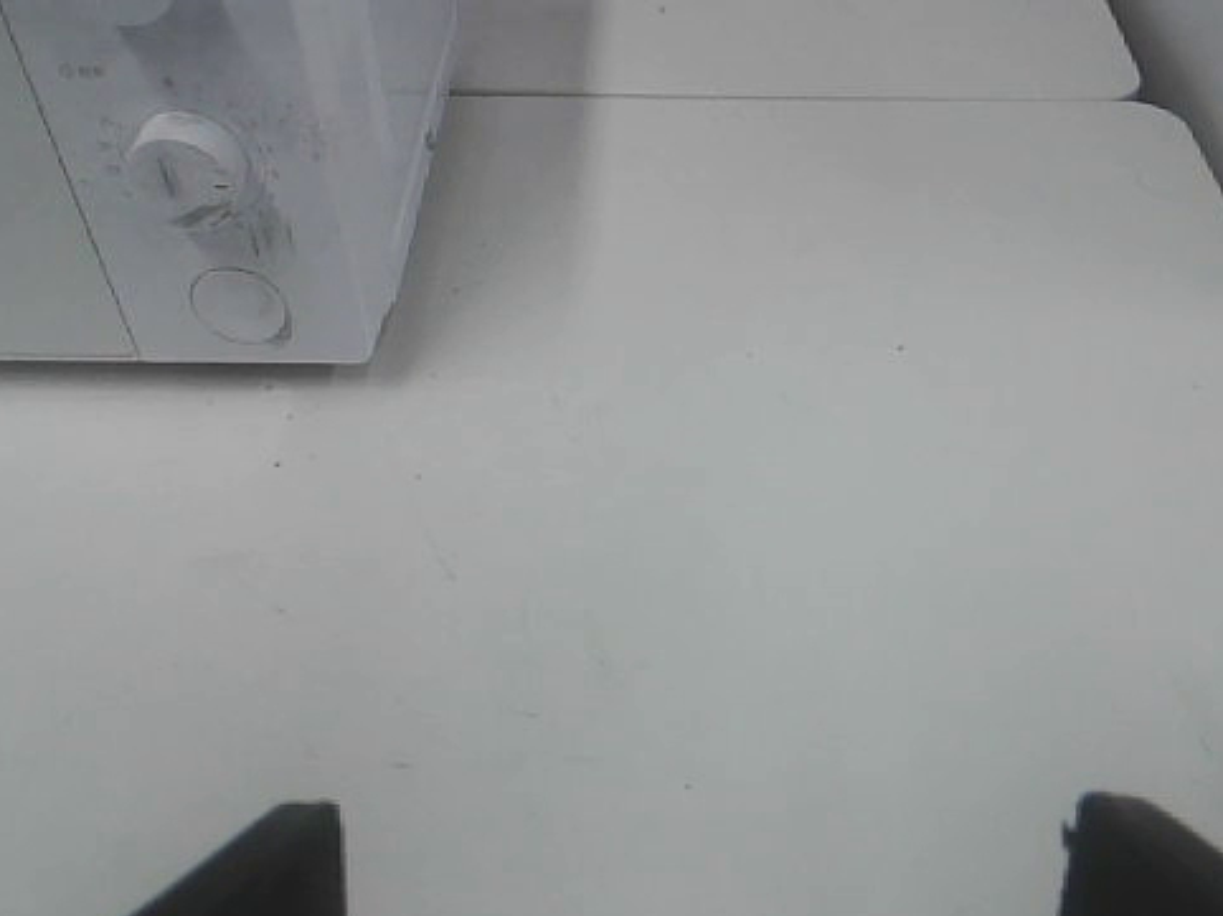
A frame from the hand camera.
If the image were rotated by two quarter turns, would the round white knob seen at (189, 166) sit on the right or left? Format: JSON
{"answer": "right"}
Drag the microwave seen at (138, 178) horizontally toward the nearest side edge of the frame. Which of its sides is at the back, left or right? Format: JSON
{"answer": "right"}
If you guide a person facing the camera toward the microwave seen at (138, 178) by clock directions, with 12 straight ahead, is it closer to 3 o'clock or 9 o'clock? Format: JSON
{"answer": "3 o'clock"}
